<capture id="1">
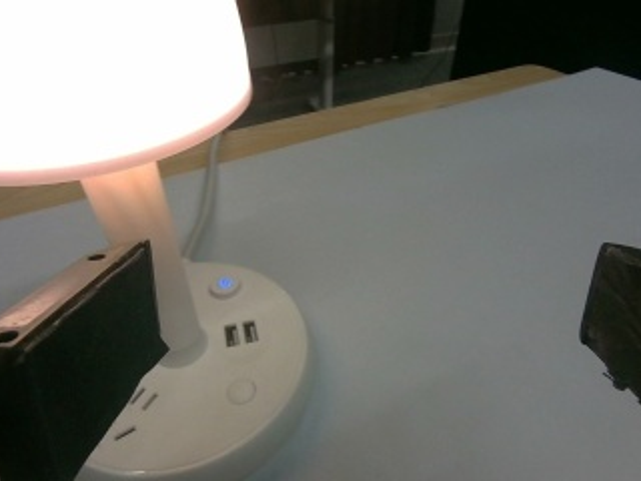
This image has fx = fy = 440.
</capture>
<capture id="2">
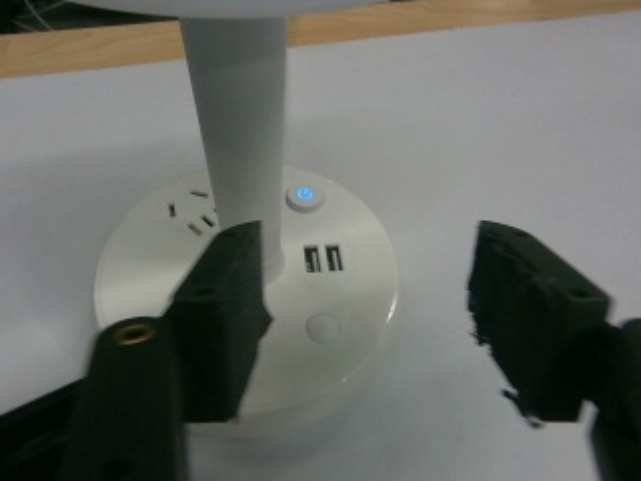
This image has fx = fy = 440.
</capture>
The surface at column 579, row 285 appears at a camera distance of 3 inches.
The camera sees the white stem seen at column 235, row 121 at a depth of 4 inches.
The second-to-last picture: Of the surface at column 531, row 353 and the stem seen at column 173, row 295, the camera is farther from the surface at column 531, row 353.
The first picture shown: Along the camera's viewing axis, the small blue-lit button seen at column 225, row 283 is 9 inches out.
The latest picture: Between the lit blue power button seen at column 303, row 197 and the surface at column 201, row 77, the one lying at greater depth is the lit blue power button seen at column 303, row 197.
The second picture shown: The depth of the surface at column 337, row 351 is 6 inches.
